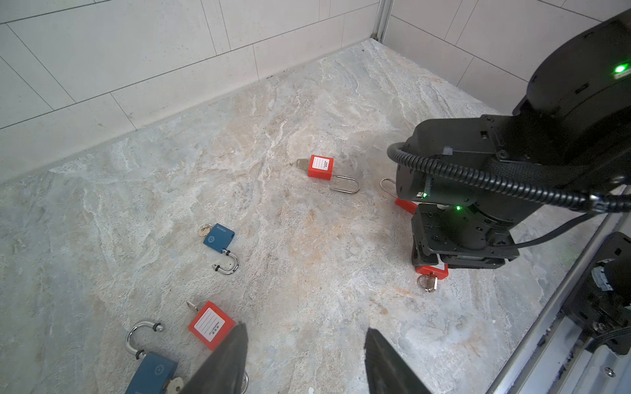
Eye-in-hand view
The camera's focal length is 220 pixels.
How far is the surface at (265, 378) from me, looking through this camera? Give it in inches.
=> 10.9
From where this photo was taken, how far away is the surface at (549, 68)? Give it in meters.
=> 0.153
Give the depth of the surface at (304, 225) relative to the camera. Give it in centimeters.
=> 38.6
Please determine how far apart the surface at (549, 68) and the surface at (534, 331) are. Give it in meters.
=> 0.332
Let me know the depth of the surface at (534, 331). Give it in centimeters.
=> 30.8
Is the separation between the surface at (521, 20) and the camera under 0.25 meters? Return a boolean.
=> false
